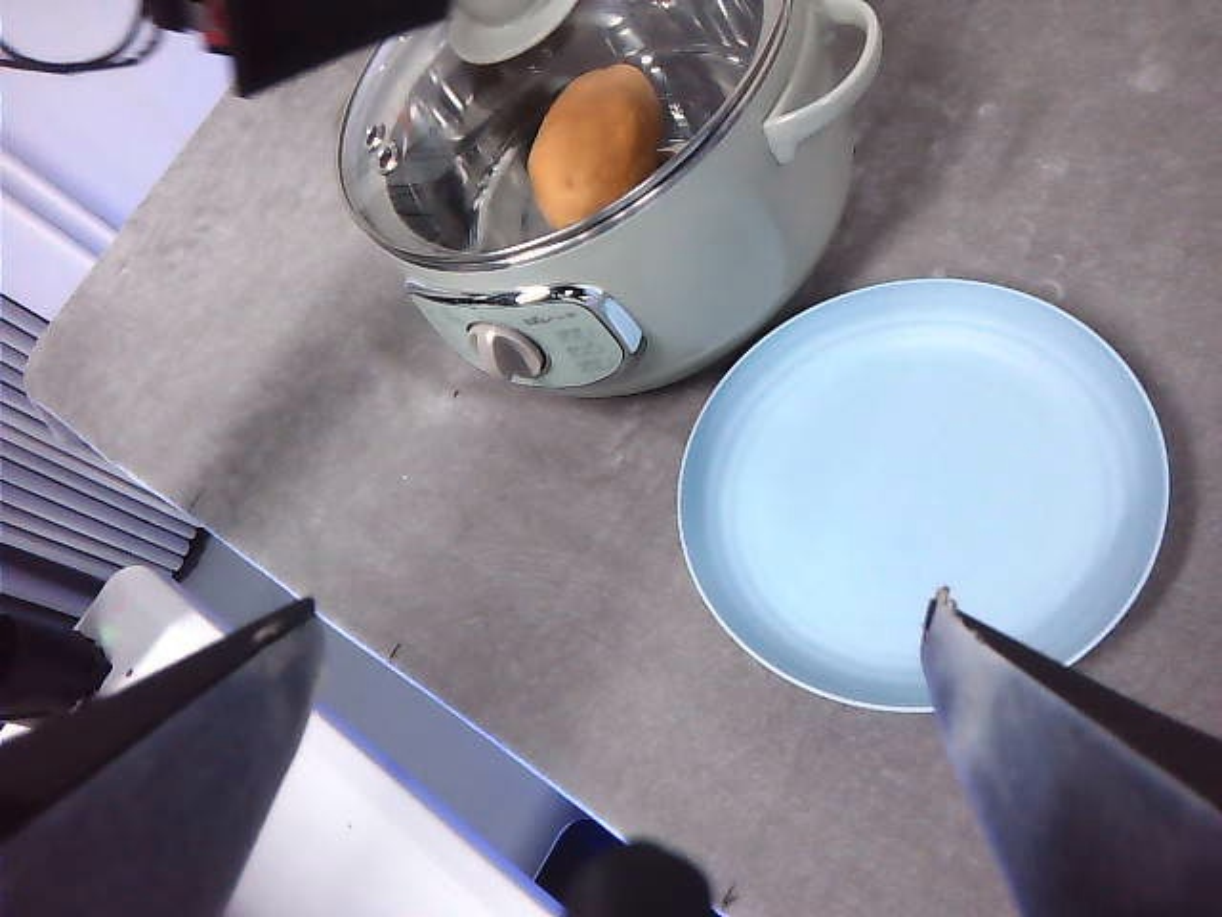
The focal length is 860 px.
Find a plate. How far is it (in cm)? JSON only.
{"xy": [923, 434], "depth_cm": 39.4}
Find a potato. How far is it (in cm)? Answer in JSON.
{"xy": [596, 142], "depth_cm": 43.0}
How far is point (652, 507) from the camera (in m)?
0.439
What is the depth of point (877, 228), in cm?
45.7
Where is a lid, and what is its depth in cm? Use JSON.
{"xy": [440, 128], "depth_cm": 47.0}
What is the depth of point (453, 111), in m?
0.472
